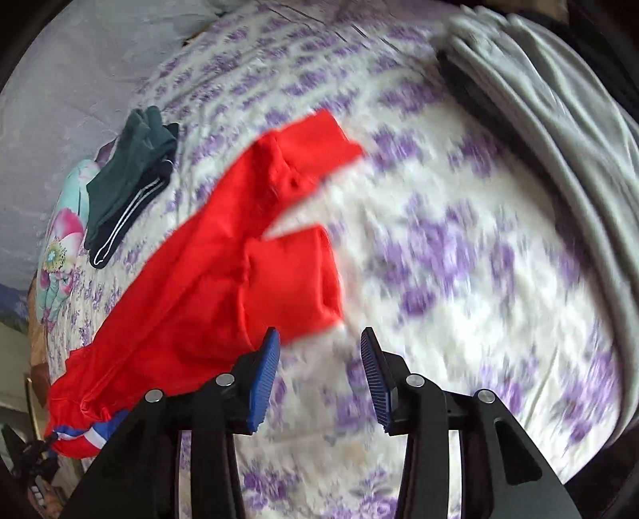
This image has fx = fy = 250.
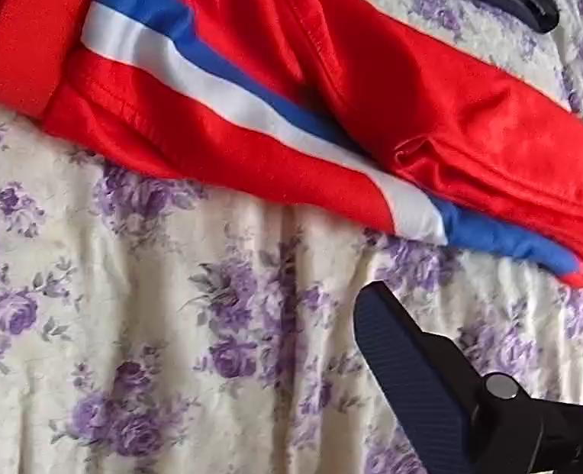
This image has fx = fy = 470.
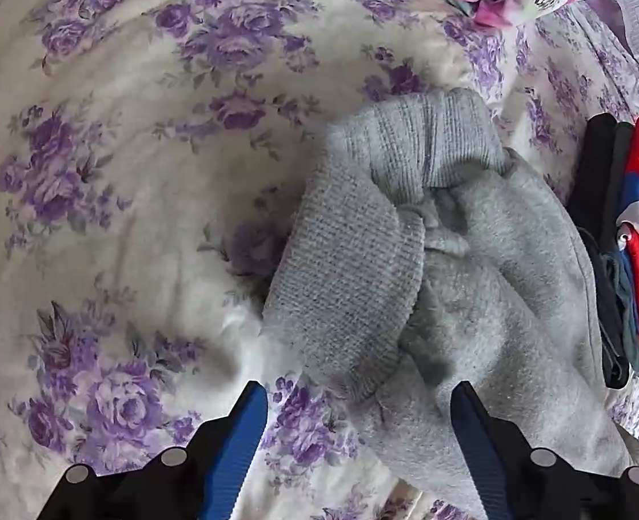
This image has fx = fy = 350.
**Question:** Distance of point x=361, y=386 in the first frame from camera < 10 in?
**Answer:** yes

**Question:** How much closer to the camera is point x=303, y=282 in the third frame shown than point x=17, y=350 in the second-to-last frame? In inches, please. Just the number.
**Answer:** 1.8

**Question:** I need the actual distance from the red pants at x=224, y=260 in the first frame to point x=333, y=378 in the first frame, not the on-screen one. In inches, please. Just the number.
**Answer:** 4.4

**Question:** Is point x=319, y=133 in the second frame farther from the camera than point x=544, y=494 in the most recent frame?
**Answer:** yes

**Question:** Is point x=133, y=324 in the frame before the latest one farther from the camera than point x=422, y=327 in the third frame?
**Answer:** yes

